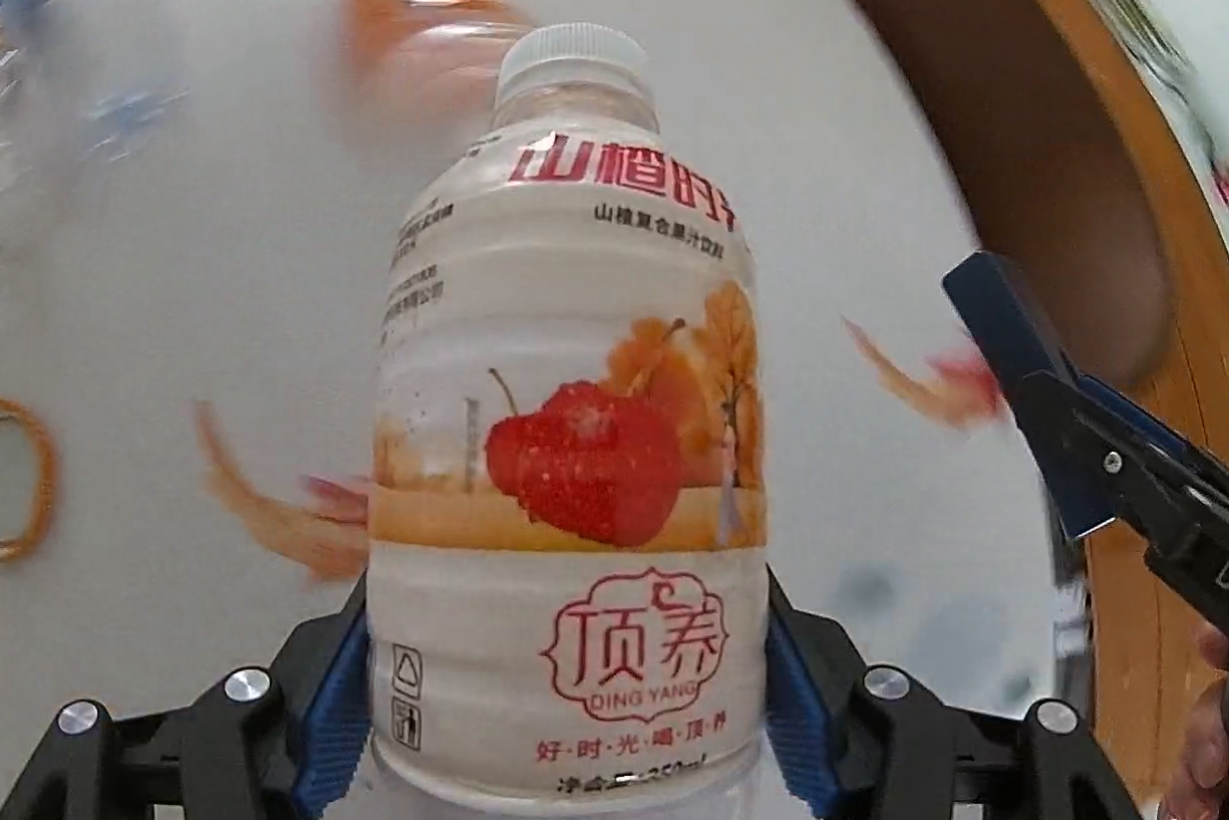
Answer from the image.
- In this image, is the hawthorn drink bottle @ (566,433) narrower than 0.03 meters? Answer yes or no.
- no
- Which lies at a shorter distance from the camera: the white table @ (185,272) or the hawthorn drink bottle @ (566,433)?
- The hawthorn drink bottle, it seems.
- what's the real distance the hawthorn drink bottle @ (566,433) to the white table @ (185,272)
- Close to 0.170 meters.
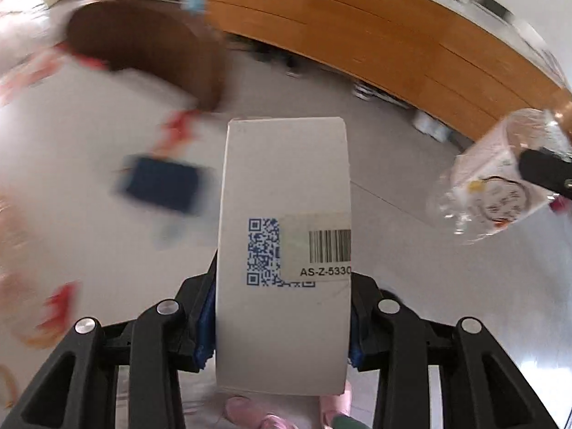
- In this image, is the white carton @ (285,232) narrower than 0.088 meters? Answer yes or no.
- yes
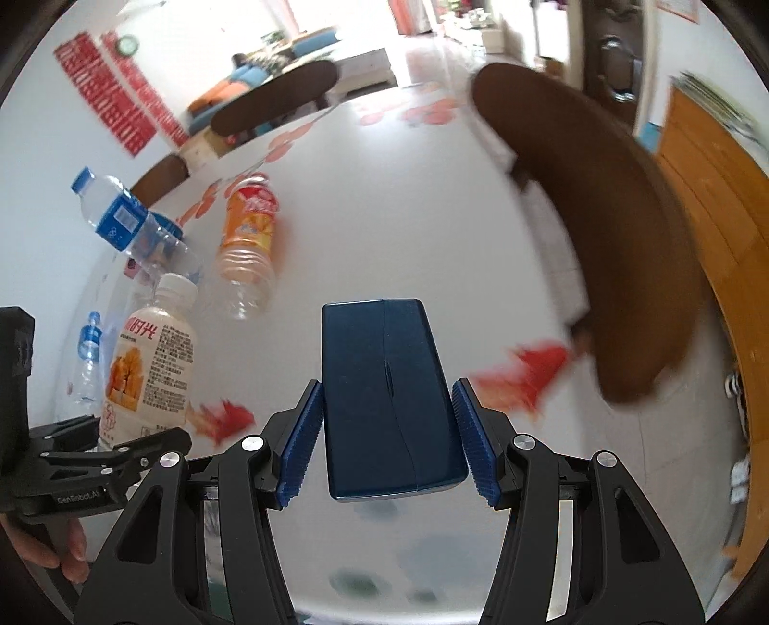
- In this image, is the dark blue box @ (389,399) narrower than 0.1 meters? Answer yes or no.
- yes
